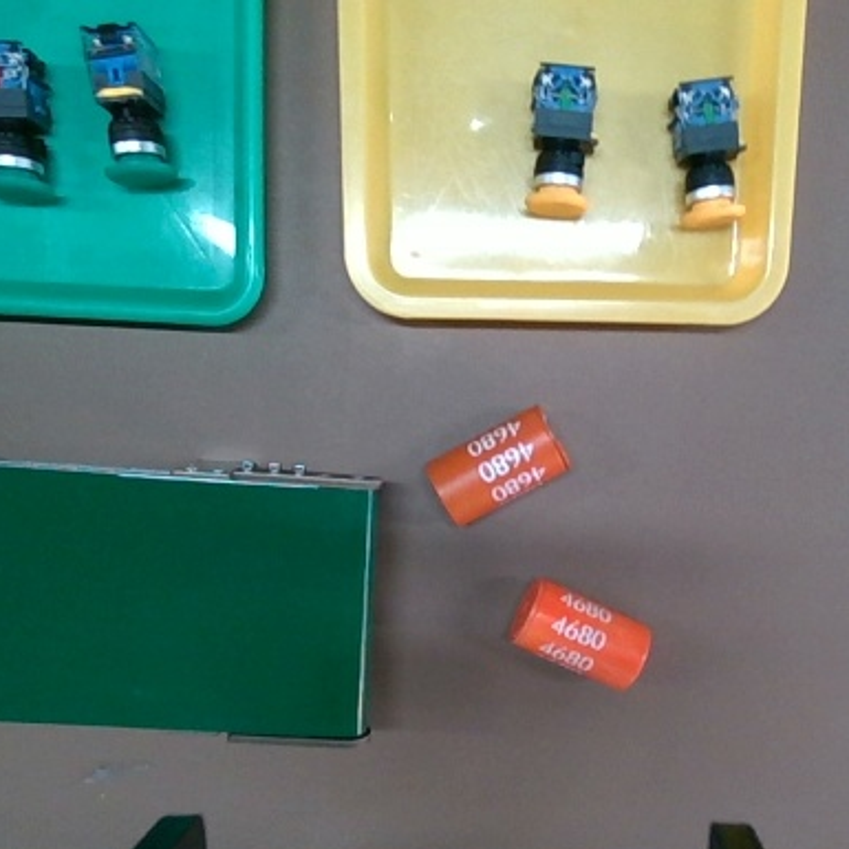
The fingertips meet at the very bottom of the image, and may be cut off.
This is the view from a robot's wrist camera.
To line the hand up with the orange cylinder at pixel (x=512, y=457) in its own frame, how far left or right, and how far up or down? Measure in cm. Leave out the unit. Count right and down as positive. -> [0.9, -6.4]
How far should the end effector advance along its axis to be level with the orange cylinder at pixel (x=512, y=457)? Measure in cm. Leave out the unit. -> 36.1
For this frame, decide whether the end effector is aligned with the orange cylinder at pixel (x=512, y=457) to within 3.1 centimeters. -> No.
